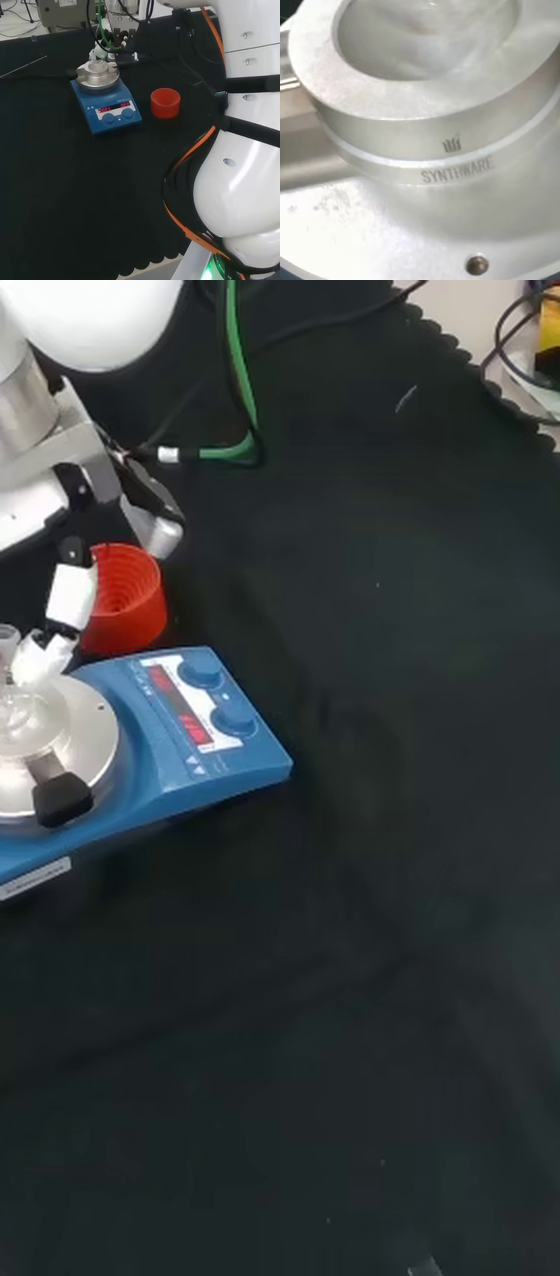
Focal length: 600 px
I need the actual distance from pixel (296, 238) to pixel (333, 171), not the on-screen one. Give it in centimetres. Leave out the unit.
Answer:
2.2
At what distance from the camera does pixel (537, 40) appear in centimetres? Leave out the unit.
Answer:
15.2
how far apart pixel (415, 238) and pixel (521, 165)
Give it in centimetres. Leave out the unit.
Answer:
3.5
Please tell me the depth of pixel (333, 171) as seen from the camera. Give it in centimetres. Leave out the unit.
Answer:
17.3
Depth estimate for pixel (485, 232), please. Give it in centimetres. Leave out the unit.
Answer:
15.1
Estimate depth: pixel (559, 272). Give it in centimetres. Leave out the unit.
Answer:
14.1
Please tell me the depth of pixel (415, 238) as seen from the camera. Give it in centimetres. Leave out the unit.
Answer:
15.4
